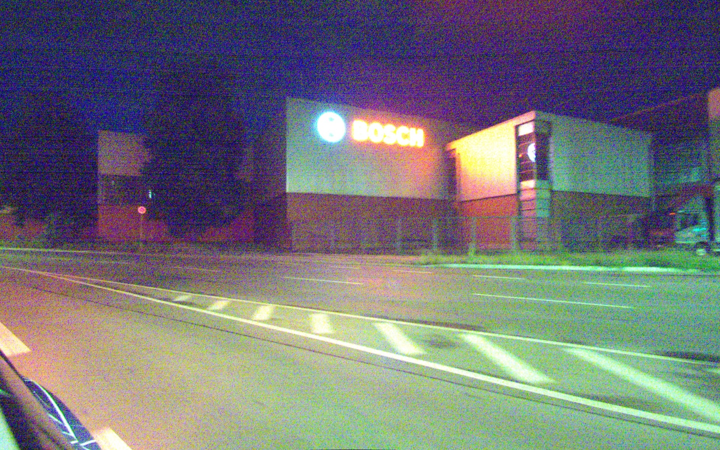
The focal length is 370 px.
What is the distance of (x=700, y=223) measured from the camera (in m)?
19.0

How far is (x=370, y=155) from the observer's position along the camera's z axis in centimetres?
3173

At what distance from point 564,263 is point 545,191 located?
1391 cm

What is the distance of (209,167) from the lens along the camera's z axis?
31911 millimetres

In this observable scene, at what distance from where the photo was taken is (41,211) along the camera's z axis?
43731 mm

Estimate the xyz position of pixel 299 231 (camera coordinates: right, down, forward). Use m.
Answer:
(-4.30, 0.60, 29.00)

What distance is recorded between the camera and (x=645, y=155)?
1221 inches

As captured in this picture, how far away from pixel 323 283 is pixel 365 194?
2129cm

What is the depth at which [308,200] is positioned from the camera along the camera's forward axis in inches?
1159

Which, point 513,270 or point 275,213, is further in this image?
point 275,213

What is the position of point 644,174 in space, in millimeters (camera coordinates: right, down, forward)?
(23943, -3925, 30870)

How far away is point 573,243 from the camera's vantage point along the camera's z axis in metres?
25.6

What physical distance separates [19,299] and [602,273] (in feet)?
55.9

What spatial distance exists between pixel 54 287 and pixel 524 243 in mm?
23284

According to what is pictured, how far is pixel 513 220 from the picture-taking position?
27573mm

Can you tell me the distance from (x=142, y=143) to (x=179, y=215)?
1086cm

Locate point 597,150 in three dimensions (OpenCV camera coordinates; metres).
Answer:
(18.49, -5.41, 28.48)

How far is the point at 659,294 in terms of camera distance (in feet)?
27.0

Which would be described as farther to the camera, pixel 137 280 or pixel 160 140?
pixel 160 140

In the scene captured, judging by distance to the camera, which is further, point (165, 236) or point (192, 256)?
point (165, 236)

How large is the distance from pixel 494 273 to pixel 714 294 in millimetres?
5588

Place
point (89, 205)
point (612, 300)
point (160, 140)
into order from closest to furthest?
point (612, 300) → point (160, 140) → point (89, 205)

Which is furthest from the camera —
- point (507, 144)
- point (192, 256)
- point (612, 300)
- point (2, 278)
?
point (507, 144)
